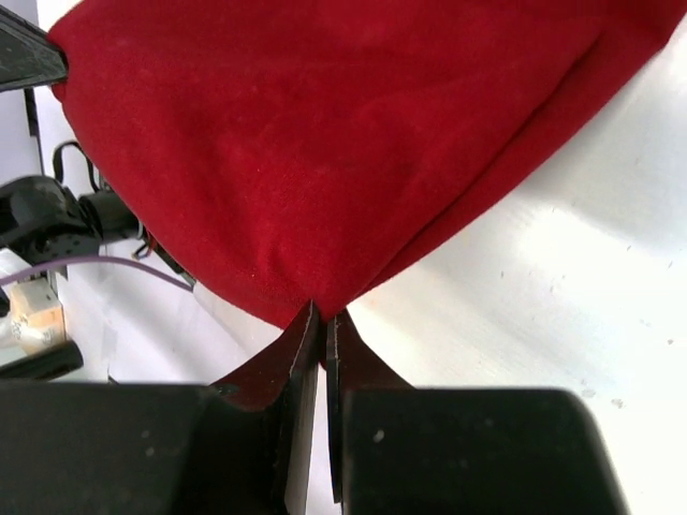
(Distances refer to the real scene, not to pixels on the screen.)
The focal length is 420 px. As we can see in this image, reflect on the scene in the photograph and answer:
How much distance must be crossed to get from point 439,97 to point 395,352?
0.20 meters

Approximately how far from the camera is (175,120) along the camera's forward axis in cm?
19.0

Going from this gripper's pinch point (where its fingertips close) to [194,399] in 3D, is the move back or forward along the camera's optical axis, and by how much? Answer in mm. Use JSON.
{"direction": "back", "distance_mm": 116}

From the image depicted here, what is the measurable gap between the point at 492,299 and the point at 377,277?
143 mm

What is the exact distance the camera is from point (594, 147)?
8.34 inches

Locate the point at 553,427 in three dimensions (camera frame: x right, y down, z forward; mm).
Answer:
(16, 13, 33)

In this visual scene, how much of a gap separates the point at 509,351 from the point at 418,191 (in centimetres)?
15.2

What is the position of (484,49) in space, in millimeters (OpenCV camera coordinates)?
(68, -104, 202)

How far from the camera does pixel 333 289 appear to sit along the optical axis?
13.9cm

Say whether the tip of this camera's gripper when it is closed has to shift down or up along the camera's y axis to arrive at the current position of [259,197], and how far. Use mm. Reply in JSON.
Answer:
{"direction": "up", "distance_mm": 43}

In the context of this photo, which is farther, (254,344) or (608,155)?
(254,344)

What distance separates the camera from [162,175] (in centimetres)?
18.4

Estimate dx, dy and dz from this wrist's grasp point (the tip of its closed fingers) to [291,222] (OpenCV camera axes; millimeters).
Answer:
(-13, -32, 10)

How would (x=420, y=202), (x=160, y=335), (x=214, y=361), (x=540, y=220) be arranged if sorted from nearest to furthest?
(x=420, y=202)
(x=540, y=220)
(x=214, y=361)
(x=160, y=335)

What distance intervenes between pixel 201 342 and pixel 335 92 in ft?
1.45

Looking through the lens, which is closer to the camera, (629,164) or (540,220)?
(629,164)

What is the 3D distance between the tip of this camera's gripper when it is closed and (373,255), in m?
0.03

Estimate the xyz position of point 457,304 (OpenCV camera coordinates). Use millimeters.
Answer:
(78, 27, 288)

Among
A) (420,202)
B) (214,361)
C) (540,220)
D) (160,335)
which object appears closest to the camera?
(420,202)

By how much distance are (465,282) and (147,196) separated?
19.7 cm

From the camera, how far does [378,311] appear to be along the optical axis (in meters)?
0.33

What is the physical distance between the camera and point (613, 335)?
0.760ft

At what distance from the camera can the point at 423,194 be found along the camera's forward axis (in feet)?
0.58

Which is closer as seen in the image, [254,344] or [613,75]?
[613,75]

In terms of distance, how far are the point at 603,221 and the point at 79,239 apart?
47.5 centimetres

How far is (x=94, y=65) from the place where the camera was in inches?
7.95

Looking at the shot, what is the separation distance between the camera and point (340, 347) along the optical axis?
0.10m
